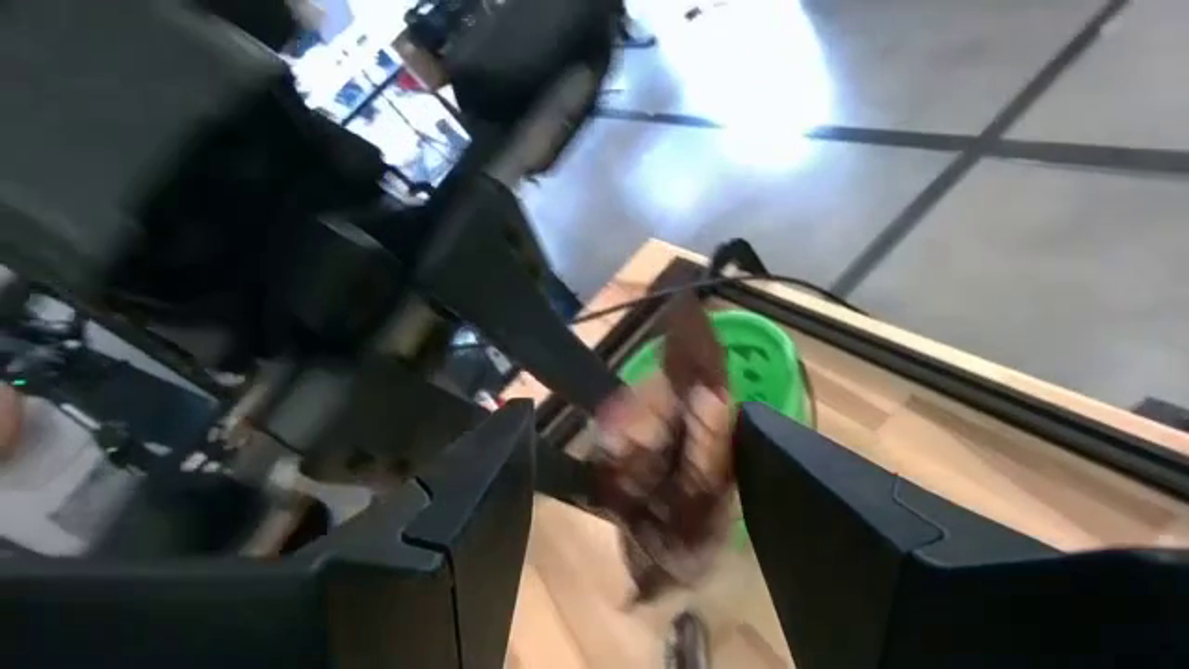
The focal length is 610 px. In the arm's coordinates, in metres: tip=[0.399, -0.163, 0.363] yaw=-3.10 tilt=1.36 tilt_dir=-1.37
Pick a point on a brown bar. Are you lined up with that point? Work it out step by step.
Brown bar: pixel (671, 446)
Where the gripper would land if lowered straight down: (650, 433)
Gap right in the picture ≈ 0.003 m
Gap up in the picture ≈ -0.004 m
Picture right, in the arm's axes = (cos(yaw), sin(yaw)) = (cos(-3.10), sin(-3.10)) = (-0.999, -0.042)
Picture up, in the arm's axes = (-sin(yaw), cos(yaw)) = (0.042, -0.999)
Move = gap right × picture right + gap up × picture up = 0.003 × (-0.999, -0.042) + (-0.004) × (0.042, -0.999) = (-0.003, 0.004) m
Target = tip + move = (0.399, -0.163) + (-0.003, 0.004) = (0.396, -0.159) m
Distance to move = √((-0.003)² + 0.004²) = 0.005 m
Lined up (within 0.02 m)? 0.005 < 0.02, so yes
